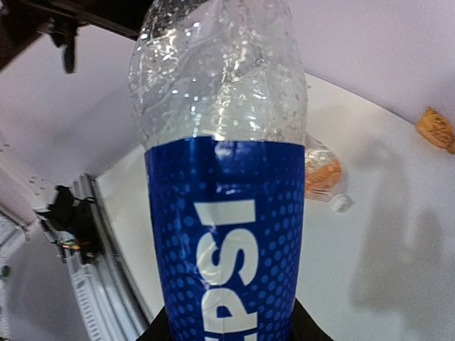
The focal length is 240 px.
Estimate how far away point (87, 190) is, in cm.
63.8
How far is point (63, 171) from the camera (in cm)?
63.2
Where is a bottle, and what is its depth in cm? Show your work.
Pixel: (218, 85)
Edge pixels: (147, 170), (304, 170)
Size in the image = 304 - 147 = 157 px
Actual size ≈ 3.8 cm
Distance = focal length * actual size / size in the image = 240 * 3.8 / 157 = 5.8 cm
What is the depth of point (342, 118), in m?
0.541
